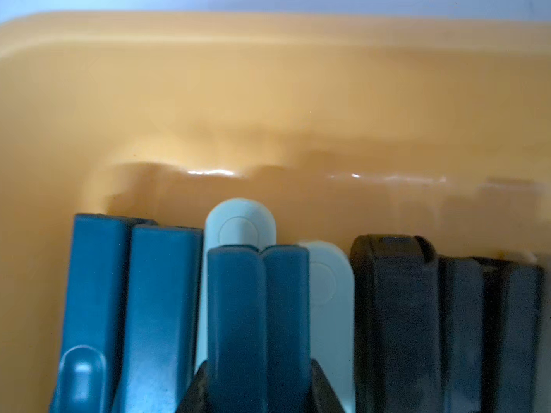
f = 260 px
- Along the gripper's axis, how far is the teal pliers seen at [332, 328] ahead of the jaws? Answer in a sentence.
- The fingertips would draw even with the teal pliers seen at [332, 328] after a forward move of 0.5in.
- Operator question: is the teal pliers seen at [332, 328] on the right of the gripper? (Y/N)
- Y
